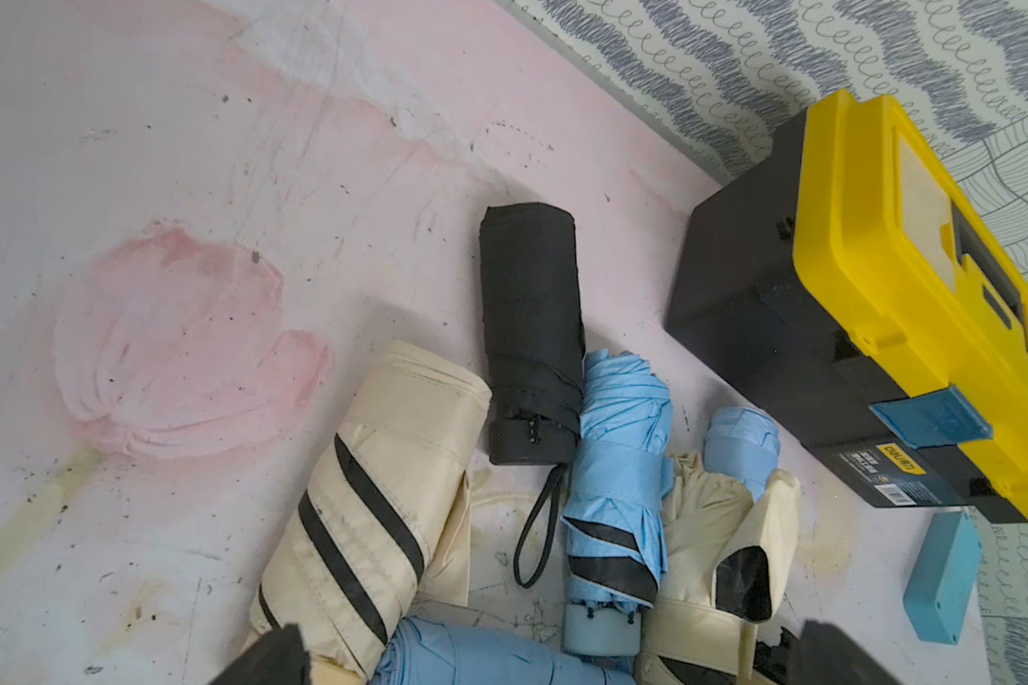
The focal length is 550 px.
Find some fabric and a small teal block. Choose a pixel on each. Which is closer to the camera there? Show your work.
Fabric: at (375, 537), depth ≈ 24.3 cm
Small teal block: at (943, 578), depth ≈ 57.0 cm
Depths: 24.3 < 57.0
Closer: fabric
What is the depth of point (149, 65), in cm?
28.1
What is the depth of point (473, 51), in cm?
41.6
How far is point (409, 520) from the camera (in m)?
0.249
